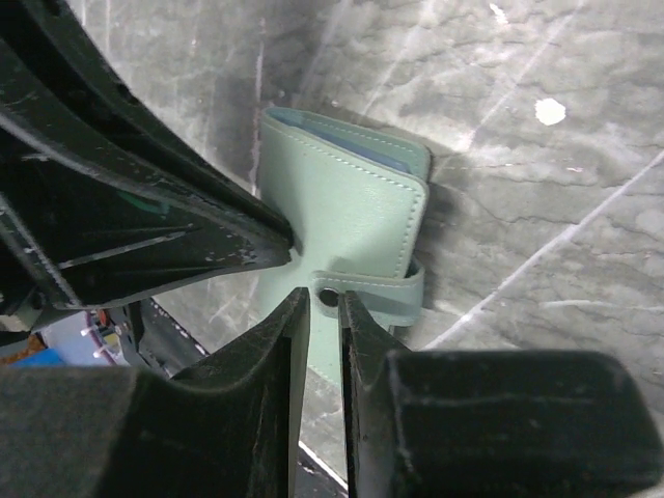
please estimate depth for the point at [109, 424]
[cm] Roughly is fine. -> 3 cm, roughly.
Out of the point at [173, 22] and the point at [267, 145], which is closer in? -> The point at [267, 145] is closer to the camera.
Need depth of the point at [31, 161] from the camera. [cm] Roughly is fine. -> Somewhere near 12 cm.
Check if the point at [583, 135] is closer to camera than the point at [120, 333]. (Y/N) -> Y
